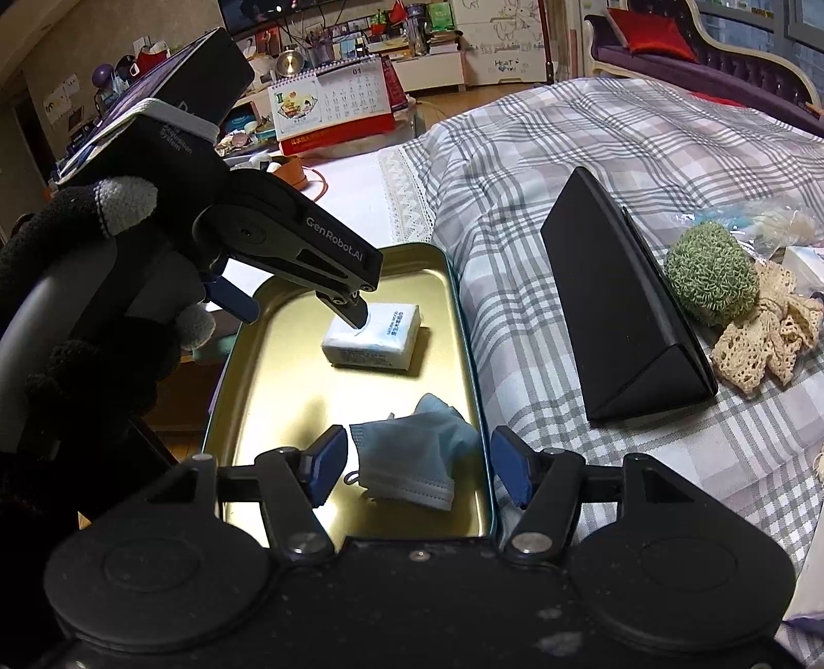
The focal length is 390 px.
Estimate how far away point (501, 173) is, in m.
0.357
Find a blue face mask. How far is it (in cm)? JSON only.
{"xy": [407, 456], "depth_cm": 20.8}
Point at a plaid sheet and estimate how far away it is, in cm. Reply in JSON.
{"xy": [490, 170], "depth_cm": 38.2}
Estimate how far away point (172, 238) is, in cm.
13.1
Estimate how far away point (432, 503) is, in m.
0.209
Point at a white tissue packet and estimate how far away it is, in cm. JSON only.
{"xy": [384, 342], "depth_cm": 29.5}
